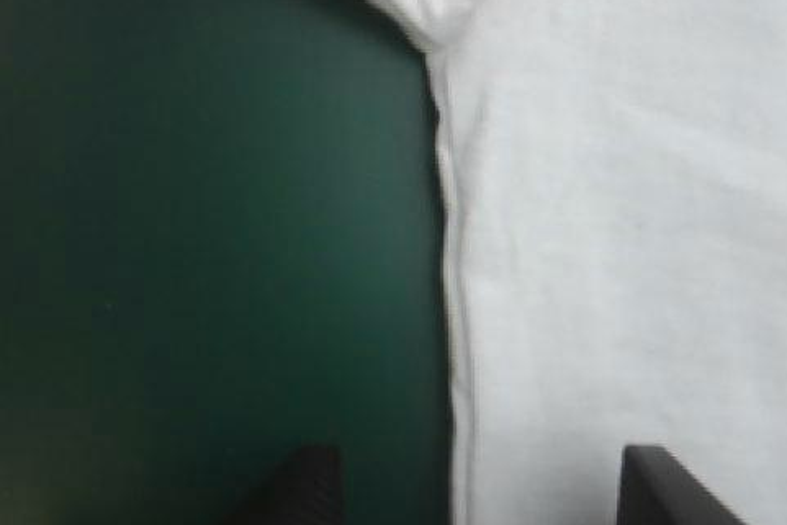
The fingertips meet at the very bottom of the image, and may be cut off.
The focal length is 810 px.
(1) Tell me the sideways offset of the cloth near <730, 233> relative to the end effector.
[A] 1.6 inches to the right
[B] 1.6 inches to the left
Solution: [A] 1.6 inches to the right
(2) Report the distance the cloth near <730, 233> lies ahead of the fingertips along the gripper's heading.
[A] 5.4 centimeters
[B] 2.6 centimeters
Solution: [B] 2.6 centimeters
